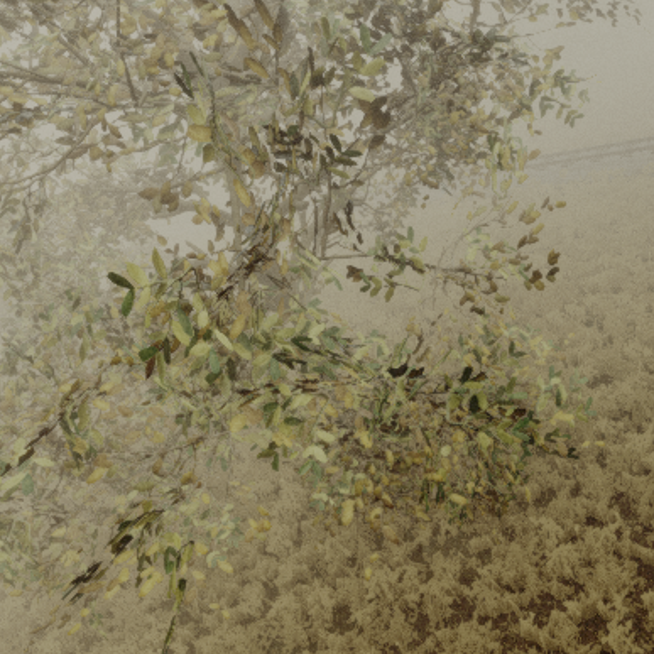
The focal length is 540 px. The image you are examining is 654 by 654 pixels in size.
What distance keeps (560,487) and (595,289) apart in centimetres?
750

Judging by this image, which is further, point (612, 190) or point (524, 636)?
point (612, 190)

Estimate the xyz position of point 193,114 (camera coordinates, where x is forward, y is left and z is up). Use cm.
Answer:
(311, 75, 122)

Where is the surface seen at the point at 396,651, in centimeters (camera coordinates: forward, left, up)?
(779, -102, -464)

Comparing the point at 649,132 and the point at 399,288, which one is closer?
the point at 399,288

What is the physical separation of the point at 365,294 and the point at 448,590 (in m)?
12.5

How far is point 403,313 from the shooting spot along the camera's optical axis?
16815 millimetres

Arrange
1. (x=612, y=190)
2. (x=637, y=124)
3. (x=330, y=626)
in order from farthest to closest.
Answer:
(x=637, y=124) > (x=612, y=190) > (x=330, y=626)

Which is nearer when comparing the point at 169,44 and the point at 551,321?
the point at 169,44

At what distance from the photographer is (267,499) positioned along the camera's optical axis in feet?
37.3

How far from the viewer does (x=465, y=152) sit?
8.48 m

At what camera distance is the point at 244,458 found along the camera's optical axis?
42.4 feet

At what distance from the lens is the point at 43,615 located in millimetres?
10527

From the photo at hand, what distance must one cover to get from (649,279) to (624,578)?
9059mm

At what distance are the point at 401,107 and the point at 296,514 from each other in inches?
308

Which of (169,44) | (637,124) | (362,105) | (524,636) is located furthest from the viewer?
(637,124)

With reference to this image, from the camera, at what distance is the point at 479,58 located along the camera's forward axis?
207 inches

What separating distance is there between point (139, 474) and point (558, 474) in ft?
23.3

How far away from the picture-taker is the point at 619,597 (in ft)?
22.6

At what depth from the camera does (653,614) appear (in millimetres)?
6814

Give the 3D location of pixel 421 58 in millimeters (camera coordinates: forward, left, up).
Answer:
(5643, -1023, 2860)

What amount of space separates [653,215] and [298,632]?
16.4 m

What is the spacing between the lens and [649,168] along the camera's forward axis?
21.0m
